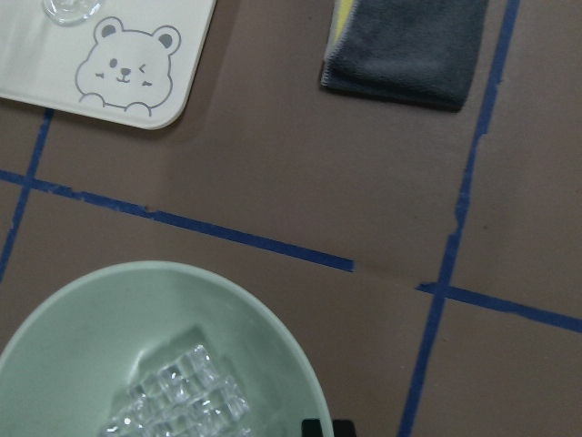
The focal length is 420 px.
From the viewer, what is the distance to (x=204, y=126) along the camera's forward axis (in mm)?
387

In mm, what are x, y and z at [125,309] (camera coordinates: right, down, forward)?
(-77, 43, 195)

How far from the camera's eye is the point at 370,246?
1.149ft

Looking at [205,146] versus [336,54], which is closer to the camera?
[336,54]

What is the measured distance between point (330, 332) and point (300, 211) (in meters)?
0.104

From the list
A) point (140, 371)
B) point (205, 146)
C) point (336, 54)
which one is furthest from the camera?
point (205, 146)

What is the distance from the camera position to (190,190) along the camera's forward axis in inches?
15.06

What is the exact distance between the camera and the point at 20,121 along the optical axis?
1.380 ft

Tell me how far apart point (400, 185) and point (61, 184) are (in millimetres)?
317

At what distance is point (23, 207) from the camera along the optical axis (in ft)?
1.341

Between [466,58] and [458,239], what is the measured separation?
0.149 meters

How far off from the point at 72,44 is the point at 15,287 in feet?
0.803

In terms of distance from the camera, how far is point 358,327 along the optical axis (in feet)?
1.130

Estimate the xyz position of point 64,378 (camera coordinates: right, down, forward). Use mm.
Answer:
(-104, 73, 190)

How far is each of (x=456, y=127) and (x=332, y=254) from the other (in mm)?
148

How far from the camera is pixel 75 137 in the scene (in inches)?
16.07

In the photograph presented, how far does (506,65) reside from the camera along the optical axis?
35.0 cm

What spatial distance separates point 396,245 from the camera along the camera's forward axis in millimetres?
347

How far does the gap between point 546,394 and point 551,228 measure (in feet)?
0.416

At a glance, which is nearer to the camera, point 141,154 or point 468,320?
point 468,320

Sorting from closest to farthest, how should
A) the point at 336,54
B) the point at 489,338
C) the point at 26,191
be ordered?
the point at 489,338
the point at 336,54
the point at 26,191

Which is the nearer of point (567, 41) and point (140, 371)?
point (140, 371)

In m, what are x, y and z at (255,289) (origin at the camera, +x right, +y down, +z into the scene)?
(-0.031, 0.062, 0.362)
